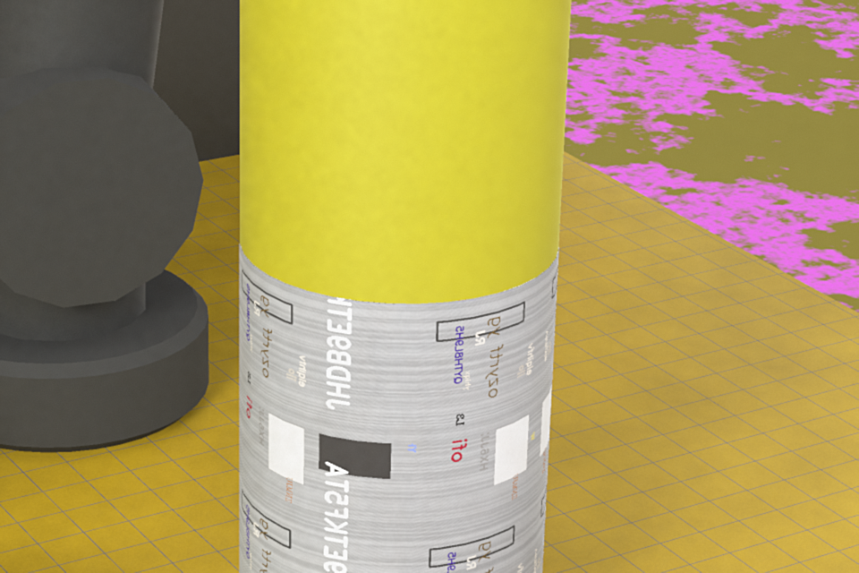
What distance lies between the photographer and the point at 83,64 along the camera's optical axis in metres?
0.917

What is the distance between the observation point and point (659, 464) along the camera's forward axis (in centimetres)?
95.6

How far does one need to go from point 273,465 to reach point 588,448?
25.7cm

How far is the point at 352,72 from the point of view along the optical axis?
0.671 meters

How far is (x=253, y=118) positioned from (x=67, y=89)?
220mm

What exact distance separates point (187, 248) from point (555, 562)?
30.3 centimetres

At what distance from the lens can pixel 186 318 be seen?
0.977 metres

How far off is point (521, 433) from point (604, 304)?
0.364 metres

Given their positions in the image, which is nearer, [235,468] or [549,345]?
[549,345]

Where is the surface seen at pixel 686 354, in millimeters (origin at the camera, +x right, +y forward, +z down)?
(101, 1045, 27)

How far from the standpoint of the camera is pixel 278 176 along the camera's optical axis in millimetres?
695

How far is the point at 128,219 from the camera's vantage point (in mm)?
931

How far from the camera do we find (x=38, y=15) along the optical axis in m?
0.910

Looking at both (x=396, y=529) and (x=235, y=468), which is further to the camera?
(x=235, y=468)

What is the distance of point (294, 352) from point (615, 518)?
23.8cm

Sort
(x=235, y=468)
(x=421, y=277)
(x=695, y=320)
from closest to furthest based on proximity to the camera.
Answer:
(x=421, y=277)
(x=235, y=468)
(x=695, y=320)

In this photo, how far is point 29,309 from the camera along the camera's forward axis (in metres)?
0.951

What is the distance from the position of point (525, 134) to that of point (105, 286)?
11.29 inches

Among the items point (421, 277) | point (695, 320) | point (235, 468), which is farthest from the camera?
point (695, 320)

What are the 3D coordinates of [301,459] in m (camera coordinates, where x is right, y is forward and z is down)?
(-0.035, 0.720, 0.047)

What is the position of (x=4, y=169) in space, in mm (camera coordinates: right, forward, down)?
(-145, 907, -40)

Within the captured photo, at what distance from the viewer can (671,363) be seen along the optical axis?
1.036 metres
